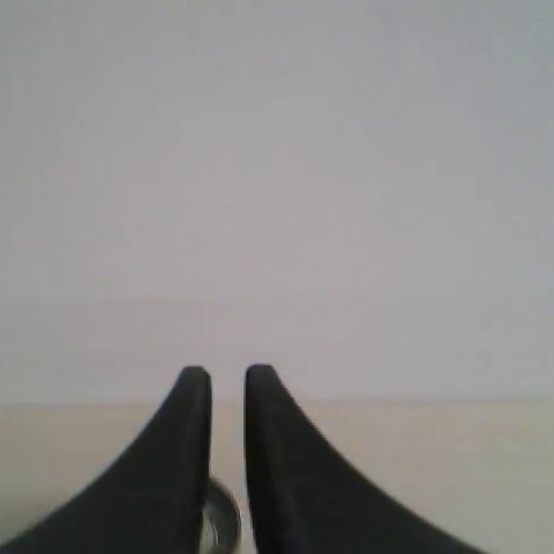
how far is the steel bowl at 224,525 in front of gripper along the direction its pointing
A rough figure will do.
About 29 cm
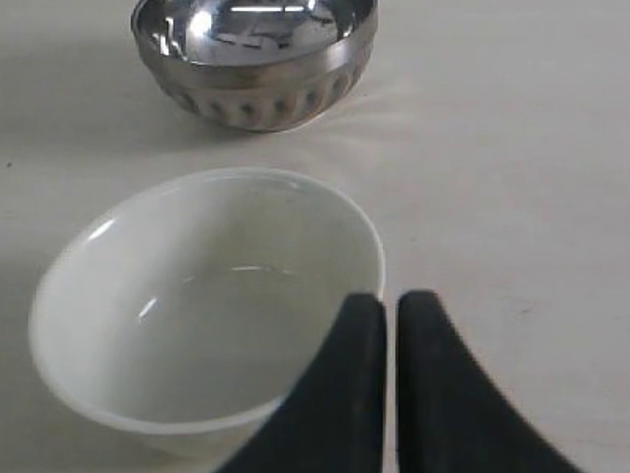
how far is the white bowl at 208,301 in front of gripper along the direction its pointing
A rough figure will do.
About 19 cm
